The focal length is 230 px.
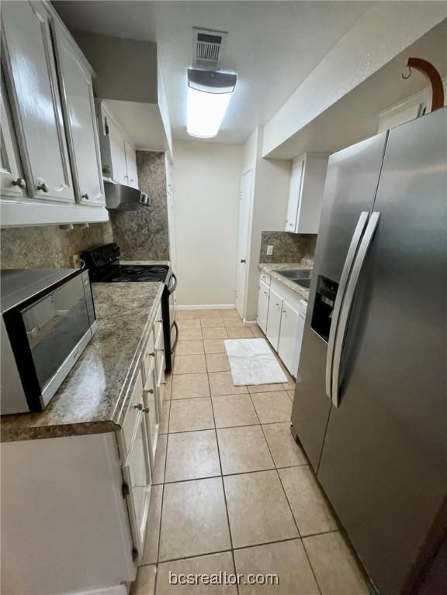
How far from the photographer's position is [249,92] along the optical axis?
75.8 inches

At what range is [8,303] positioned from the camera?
613 millimetres

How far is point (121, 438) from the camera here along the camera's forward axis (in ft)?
2.42

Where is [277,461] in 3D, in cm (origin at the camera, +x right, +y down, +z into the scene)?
(37, 111, 157)

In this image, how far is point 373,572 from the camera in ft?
3.15

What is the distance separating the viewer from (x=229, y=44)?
1.41 meters

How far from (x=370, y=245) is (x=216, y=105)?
5.94 ft

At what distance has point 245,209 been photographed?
326 cm

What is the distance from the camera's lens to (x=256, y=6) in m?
1.16

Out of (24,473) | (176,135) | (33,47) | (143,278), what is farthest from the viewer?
(176,135)

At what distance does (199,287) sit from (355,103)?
2.99 m

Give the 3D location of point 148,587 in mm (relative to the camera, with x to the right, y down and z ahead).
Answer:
(-329, 1279, 1020)

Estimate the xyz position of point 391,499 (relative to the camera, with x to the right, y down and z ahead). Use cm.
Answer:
(63, 76, 87)

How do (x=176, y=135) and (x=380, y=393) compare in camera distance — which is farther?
(x=176, y=135)

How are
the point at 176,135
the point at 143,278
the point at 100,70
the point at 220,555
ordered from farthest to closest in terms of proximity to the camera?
the point at 176,135 → the point at 143,278 → the point at 100,70 → the point at 220,555

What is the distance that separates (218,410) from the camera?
1960 mm

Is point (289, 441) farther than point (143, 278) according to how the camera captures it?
No

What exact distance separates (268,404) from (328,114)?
88.3 inches

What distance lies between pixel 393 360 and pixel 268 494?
114cm

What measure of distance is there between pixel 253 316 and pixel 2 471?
301 cm

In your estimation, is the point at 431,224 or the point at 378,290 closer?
the point at 431,224

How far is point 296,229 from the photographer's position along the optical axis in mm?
2766

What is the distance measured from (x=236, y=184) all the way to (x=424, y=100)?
2583mm
